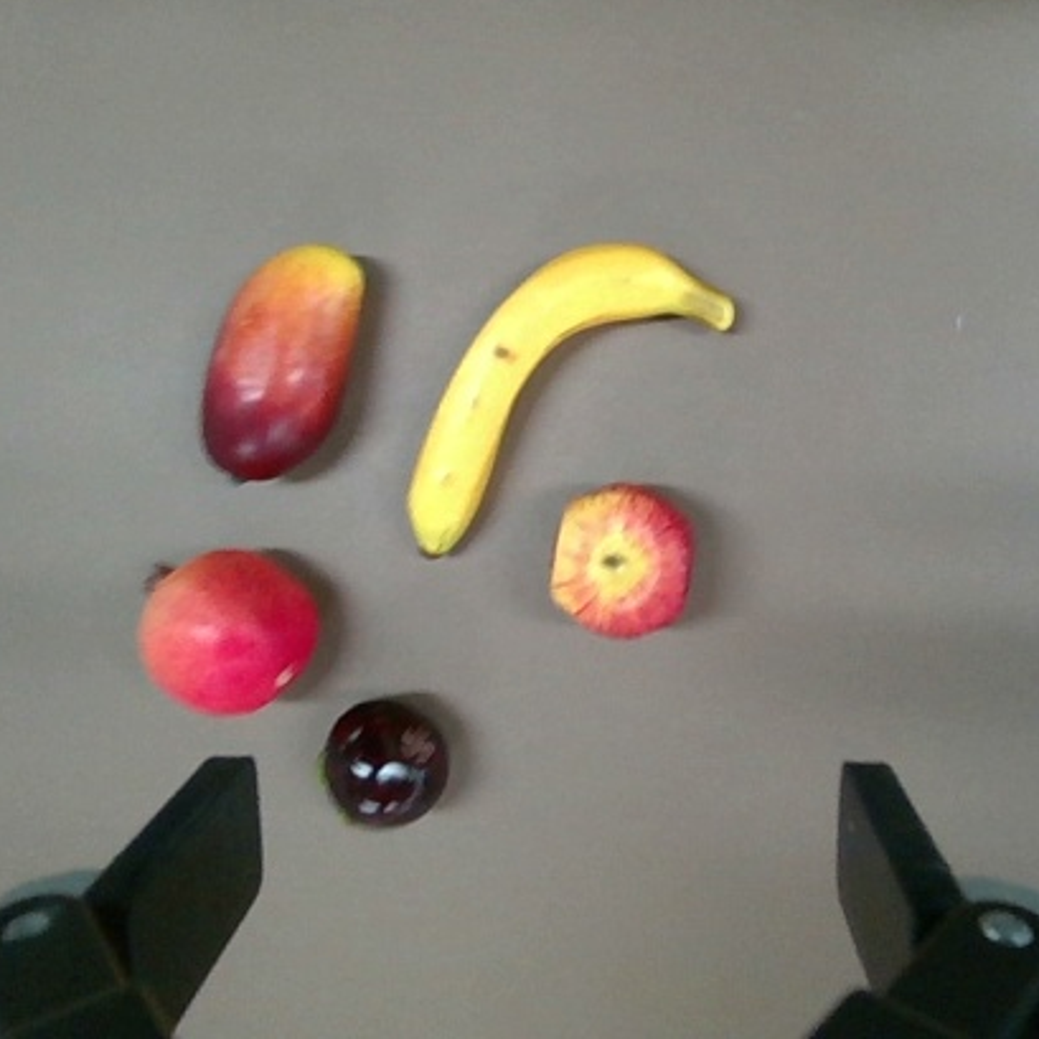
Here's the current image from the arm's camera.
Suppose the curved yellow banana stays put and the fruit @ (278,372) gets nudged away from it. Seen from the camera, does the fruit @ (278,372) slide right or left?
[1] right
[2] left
[2]
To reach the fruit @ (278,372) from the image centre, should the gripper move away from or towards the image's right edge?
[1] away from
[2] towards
[1]
